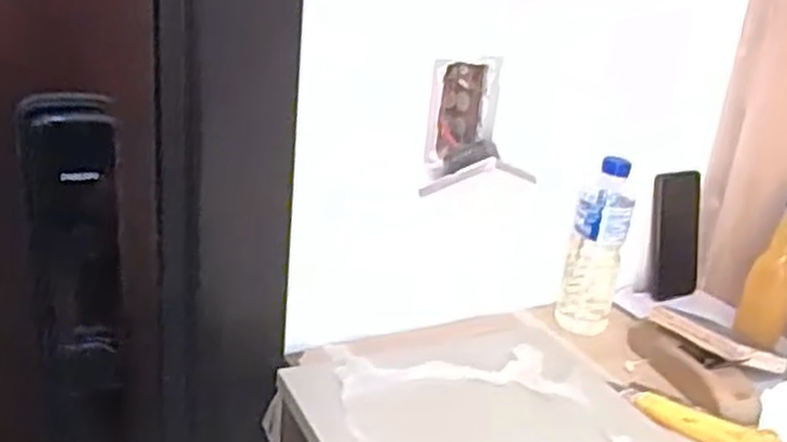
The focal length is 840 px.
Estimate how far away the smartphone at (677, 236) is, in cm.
118.3
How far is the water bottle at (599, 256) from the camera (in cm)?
102.4
